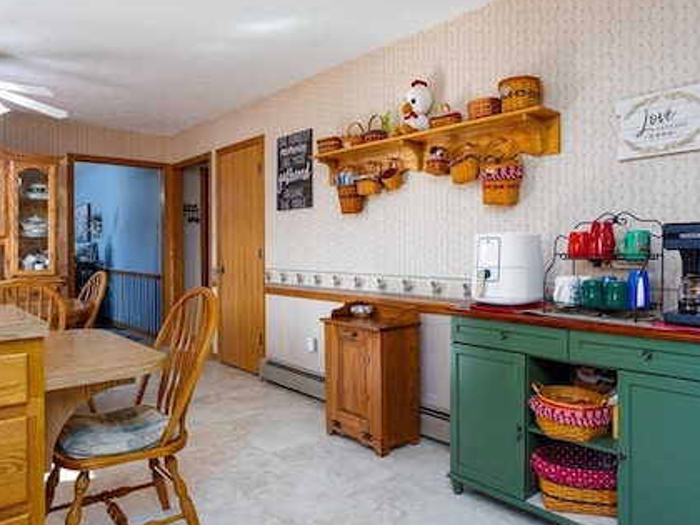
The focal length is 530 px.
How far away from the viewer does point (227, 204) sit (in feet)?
17.0

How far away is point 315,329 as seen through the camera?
13.4ft

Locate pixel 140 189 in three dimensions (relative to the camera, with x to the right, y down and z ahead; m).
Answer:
(-2.68, -0.95, 7.12)

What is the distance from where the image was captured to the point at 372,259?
141 inches

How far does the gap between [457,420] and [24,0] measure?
3.01m

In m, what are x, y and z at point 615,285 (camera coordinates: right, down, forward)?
(1.05, 0.09, 2.01)

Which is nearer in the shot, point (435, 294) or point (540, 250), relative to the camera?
point (540, 250)

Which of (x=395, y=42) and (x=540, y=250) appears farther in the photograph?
(x=395, y=42)

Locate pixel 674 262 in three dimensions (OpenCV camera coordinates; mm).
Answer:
(1322, 1, 2051)

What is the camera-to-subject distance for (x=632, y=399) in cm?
179

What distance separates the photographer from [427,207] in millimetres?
3146

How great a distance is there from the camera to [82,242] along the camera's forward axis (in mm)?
8957

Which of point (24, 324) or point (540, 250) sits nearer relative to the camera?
point (24, 324)

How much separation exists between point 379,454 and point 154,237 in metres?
4.86

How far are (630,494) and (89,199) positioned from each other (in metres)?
8.85

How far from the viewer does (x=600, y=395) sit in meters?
2.03

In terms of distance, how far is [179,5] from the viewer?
9.38ft

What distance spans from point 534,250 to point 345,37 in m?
1.86

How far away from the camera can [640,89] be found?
2.17 metres

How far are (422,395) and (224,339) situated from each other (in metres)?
2.72

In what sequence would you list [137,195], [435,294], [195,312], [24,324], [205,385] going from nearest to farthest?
[24,324], [195,312], [435,294], [205,385], [137,195]

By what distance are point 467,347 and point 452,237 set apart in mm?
840

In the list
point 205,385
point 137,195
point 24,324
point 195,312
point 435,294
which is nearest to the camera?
point 24,324
